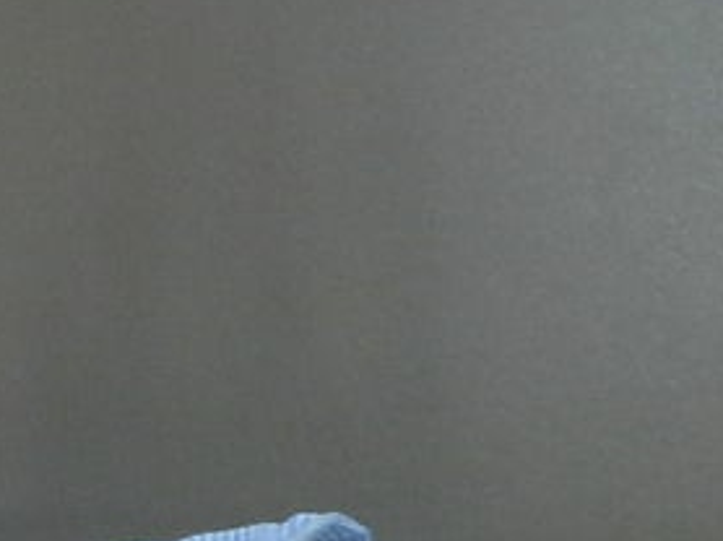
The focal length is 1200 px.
I want to know how far the spot at pixel <633, 110> is from the spot at pixel <672, 500>.
[a] 27.4 centimetres
[b] 44.0 centimetres
[c] 17.1 centimetres
[d] 10.7 centimetres
d
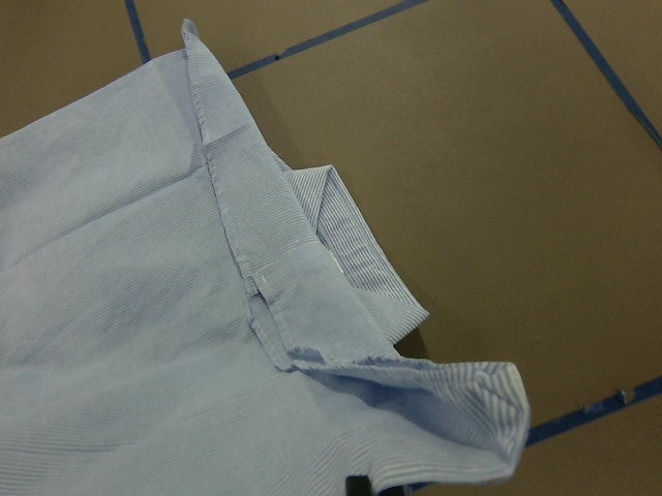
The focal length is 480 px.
I want to know how far the spot at pixel <603, 243> is from the spot at pixel <460, 40>.
[a] 22.8 centimetres
[b] 40.4 centimetres
a
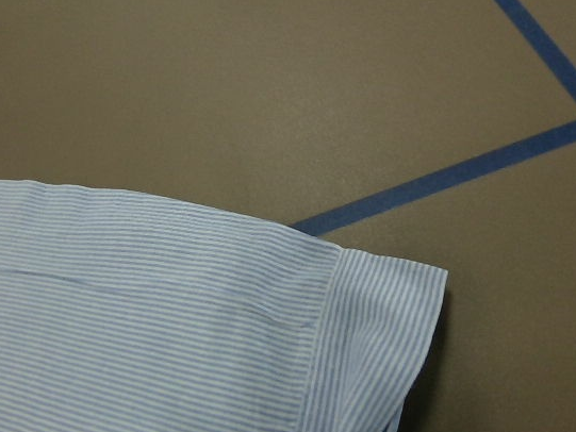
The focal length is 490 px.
I want to know how far the spot at pixel <394, 419> is from the spot at pixel <332, 358>.
[a] 5.6 centimetres
[b] 3.0 centimetres
b
